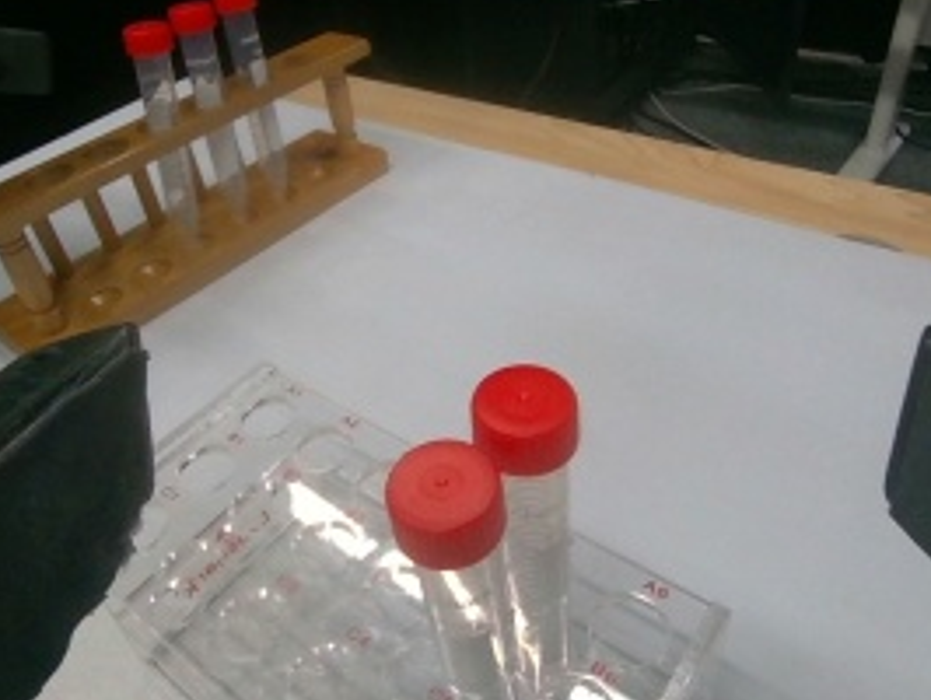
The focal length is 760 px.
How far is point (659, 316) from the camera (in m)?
0.353
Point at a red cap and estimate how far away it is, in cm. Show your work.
Pixel: (442, 488)
Endpoints: (430, 442), (461, 564)
Size in the image = √((461 - 430)² + (564 - 442)²) = 126 px
True size ≈ 2.2 cm
Distance from the camera = focal length × true size / size in the image = 760 × 2.2 / 126 = 13.3 cm
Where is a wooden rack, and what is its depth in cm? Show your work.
Pixel: (113, 285)
Endpoints: (154, 133), (218, 273)
Size in the image = √((218 - 154)² + (273 - 133)²) = 154 px
True size ≈ 8.2 cm
Distance from the camera = focal length × true size / size in the image = 760 × 8.2 / 154 = 40.5 cm
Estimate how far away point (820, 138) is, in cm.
172.1
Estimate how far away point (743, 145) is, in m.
1.733
